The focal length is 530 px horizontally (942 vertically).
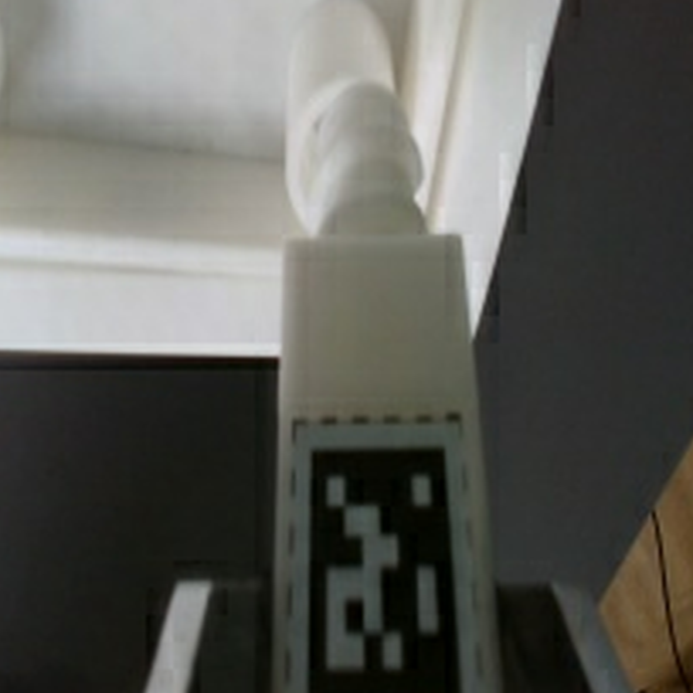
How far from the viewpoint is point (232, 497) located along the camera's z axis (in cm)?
25.8

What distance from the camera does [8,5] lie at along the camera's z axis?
5.84 inches

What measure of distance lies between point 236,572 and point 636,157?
0.710 ft

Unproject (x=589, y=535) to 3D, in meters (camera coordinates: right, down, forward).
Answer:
(0.137, 0.060, 0.306)

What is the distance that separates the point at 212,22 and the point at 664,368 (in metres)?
0.214

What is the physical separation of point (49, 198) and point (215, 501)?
12.4 centimetres

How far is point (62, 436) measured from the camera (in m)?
0.229

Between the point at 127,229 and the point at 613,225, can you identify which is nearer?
the point at 127,229

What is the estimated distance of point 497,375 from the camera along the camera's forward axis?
239 mm

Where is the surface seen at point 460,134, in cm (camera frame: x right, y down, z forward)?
(3.2, -3.3, 14.9)

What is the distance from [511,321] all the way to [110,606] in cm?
22.5

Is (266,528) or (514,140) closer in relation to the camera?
(514,140)

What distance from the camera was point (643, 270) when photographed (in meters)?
0.219

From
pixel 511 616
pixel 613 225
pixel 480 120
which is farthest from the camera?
pixel 613 225

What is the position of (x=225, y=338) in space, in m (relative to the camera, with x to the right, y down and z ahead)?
(-0.039, -0.002, 0.174)

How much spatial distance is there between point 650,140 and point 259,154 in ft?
0.451

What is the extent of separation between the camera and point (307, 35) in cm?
15.3

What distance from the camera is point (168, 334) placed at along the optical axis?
17.1 cm

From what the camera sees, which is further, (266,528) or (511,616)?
(266,528)

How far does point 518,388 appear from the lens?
0.244 m

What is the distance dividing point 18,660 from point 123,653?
5.9cm

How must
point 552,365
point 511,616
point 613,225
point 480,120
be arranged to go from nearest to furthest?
point 511,616 < point 480,120 < point 613,225 < point 552,365

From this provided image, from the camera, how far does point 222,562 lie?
0.283 meters
